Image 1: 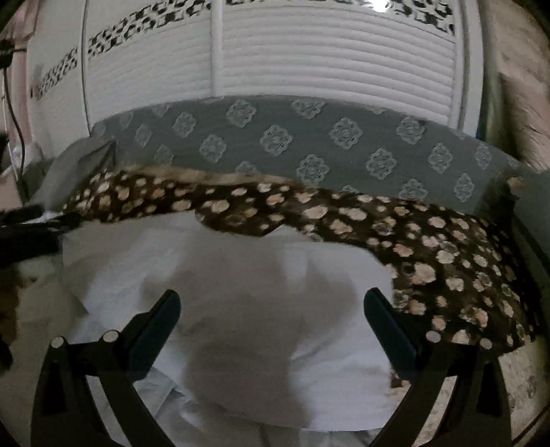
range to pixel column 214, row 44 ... 601 mm
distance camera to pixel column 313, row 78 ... 642 mm
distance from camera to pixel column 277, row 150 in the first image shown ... 543 mm
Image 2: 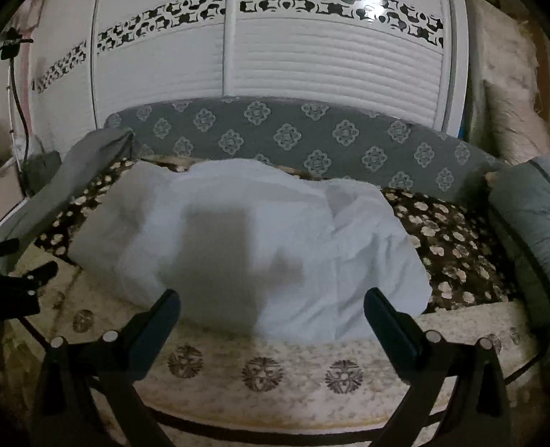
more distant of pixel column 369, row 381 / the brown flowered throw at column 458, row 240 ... the brown flowered throw at column 458, row 240
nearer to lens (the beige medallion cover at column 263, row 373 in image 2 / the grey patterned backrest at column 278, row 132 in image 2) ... the beige medallion cover
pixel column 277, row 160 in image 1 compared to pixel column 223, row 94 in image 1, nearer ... pixel column 277, row 160 in image 1
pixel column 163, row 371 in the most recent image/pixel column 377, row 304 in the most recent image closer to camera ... pixel column 377, row 304 in the most recent image
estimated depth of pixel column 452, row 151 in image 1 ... 429 mm
